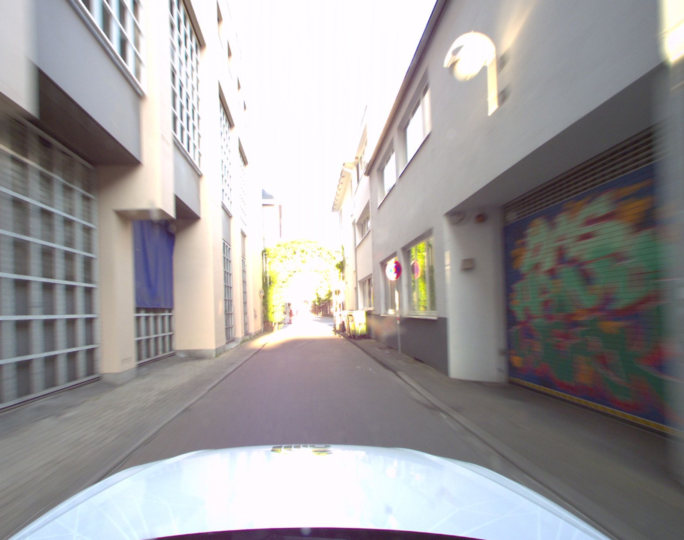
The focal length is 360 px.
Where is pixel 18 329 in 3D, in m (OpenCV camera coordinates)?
(-4.85, 0.85, 4.82)

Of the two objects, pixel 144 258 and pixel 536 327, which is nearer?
pixel 536 327

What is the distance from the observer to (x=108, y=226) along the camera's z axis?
7143 millimetres

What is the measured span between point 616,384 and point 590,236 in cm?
190

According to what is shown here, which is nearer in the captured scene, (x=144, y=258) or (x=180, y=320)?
(x=144, y=258)

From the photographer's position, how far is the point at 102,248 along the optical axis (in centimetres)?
706

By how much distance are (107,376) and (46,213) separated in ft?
10.4

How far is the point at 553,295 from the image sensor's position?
19.8ft

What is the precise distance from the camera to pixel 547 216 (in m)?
6.25

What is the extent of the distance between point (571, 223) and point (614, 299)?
4.20 ft

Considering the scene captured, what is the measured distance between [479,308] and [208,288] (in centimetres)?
810

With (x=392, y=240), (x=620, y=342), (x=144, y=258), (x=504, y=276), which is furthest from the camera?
(x=392, y=240)

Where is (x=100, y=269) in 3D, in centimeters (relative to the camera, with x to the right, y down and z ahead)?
(-500, -2, 699)

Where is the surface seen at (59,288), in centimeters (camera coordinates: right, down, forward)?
(-490, 30, 573)

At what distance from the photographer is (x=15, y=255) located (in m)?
4.97

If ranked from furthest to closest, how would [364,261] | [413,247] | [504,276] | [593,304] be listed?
[364,261] > [413,247] > [504,276] > [593,304]

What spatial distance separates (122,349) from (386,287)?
32.3ft

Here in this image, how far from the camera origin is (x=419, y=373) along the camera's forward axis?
26.7 feet

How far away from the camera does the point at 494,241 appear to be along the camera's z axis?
7534 millimetres

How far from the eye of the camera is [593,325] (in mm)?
5264

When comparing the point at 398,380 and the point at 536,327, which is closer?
the point at 536,327

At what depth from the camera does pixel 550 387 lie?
6048 millimetres

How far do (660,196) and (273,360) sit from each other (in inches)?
364
